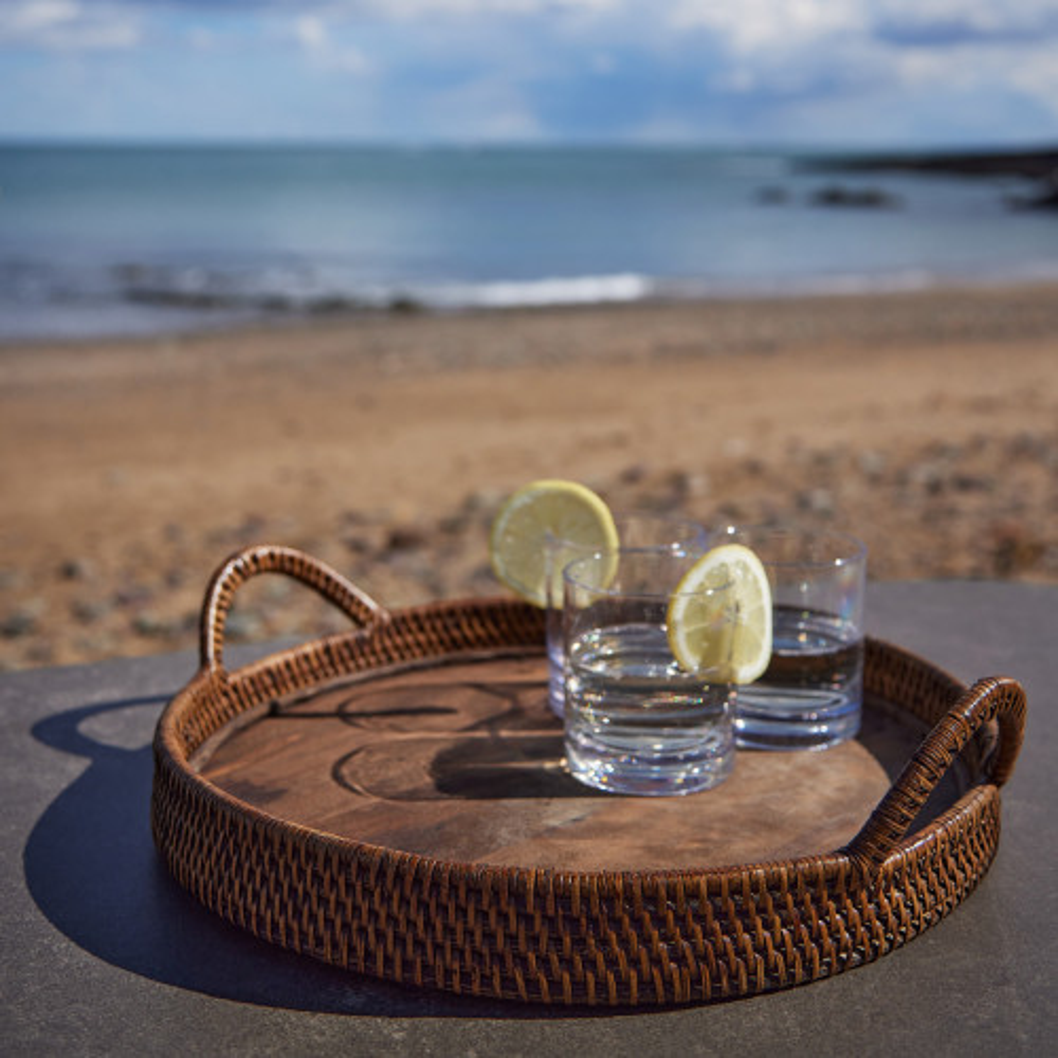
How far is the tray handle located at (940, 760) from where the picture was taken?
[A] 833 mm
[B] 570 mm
A

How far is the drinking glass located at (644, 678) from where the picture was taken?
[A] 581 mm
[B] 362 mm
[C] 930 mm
C

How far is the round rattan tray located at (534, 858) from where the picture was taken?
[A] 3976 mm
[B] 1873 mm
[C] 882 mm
C

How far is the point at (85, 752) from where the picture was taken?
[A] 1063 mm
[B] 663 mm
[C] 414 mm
A

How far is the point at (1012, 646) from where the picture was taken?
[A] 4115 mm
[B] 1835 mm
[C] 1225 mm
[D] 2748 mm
C

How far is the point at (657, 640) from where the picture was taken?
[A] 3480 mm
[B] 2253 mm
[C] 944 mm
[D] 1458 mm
C

